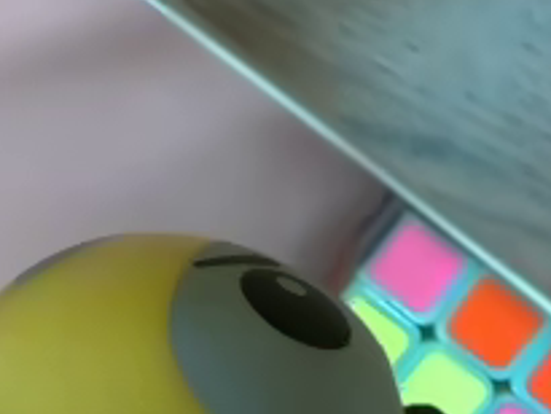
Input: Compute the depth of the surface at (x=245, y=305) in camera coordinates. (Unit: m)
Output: Looks like 0.084 meters.
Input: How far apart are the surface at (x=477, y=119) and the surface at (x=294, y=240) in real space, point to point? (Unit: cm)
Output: Roughly 5.9 centimeters in a straight line.
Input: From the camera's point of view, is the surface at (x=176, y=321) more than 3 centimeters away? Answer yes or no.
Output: yes
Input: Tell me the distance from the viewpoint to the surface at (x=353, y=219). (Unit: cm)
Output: I'd say 24.6 centimeters.
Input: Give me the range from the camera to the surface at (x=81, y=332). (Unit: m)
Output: Looks like 0.078 meters.
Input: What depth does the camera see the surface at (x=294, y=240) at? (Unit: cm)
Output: 24.8 centimeters, roughly.
